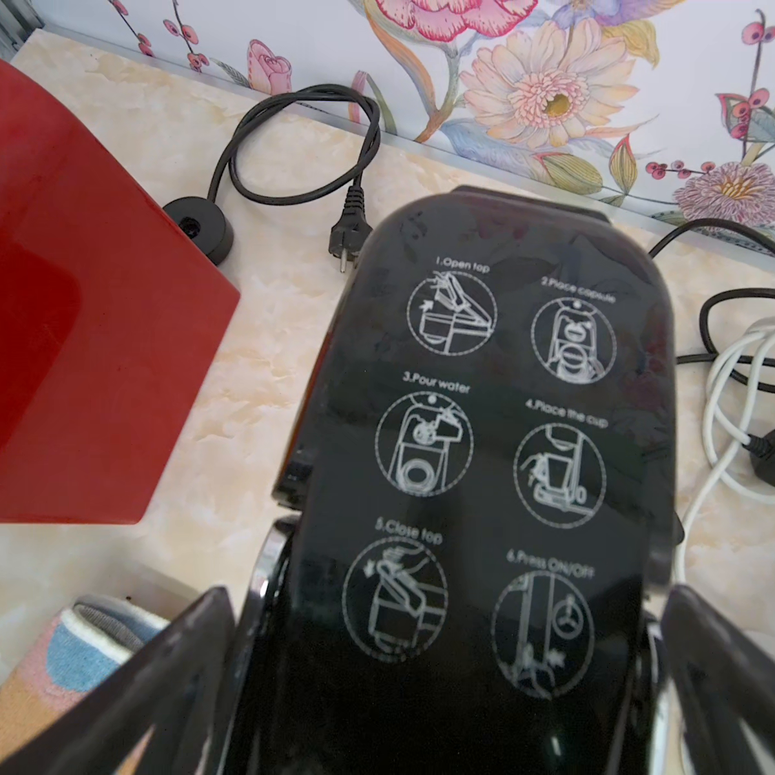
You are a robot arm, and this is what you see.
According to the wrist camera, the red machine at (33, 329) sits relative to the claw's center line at 0.012 m up.
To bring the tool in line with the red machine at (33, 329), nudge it left.
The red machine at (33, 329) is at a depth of 0.207 m.
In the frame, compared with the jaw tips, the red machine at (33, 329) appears higher.
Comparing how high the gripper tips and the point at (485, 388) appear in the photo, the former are lower.
